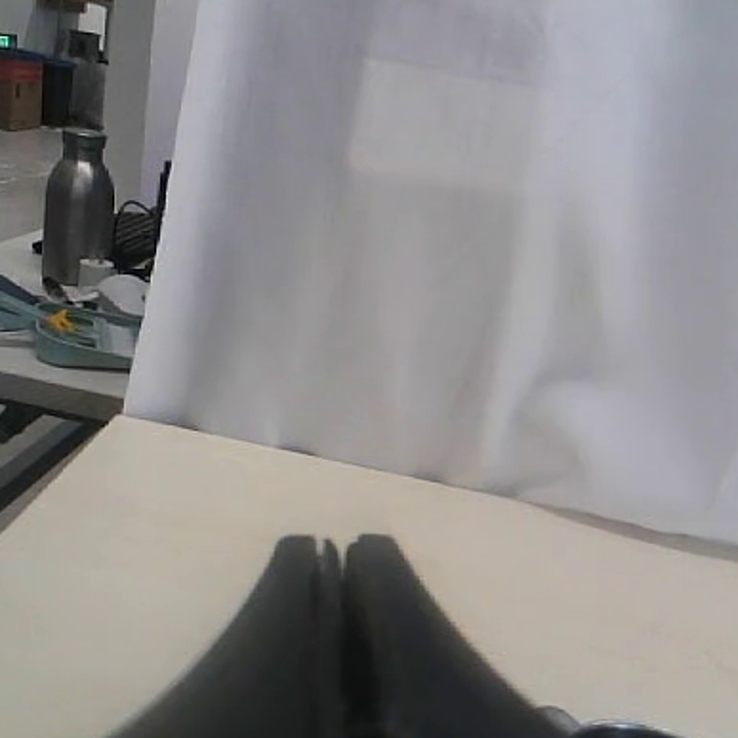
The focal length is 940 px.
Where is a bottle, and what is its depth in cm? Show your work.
Location: (81, 208)
Edges: (45, 209), (115, 213)
Apparent size = √((115 − 45)² + (213 − 209)²) = 70 px
Real size ≈ 8.4 cm
Distance from the camera = focal length × real size / apparent size = 940 × 8.4 / 70 = 112.8 cm
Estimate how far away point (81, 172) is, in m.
1.152
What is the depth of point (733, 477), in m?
0.669
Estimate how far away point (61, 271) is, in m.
1.156
